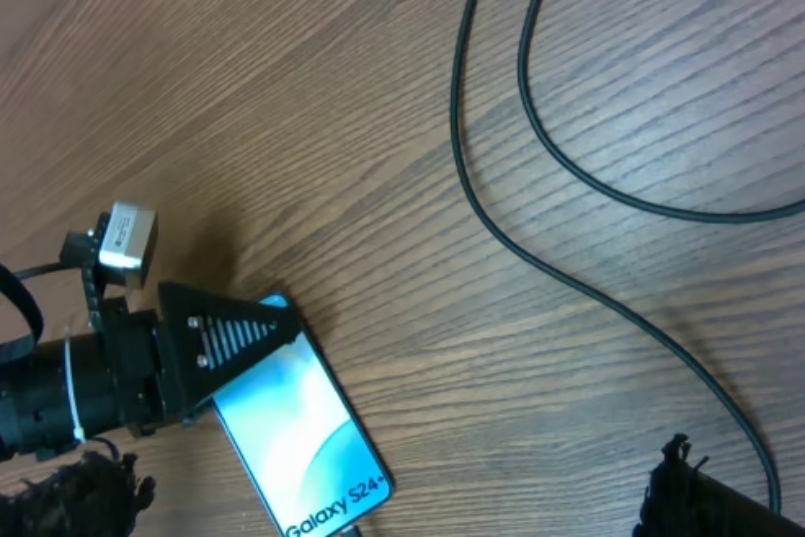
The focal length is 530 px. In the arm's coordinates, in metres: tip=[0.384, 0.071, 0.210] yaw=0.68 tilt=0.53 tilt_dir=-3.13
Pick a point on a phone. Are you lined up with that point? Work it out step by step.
Phone: at (302, 446)
Going straight down, the gripper lands at: (562, 317)
Error right in the image ≈ -0.164 m
Error up in the image ≈ -0.099 m
Image right, in the arm's axes = (cos(yaw), sin(yaw)) = (cos(0.68), sin(0.68)) = (0.778, 0.629)
Image up, in the arm's axes = (-sin(yaw), cos(yaw)) = (-0.629, 0.778)
Move = error right × image right + error up × image up = -0.164 × (0.778, 0.629) + (-0.099) × (-0.629, 0.778) = (-0.065, -0.180) m
Target = tip + move = (0.384, 0.071) + (-0.065, -0.180) = (0.319, -0.109) m
Distance to move = √((-0.065)² + (-0.180)²) = 0.191 m
Lined up (within 0.02 m)? 0.191 ≥ 0.02, so no
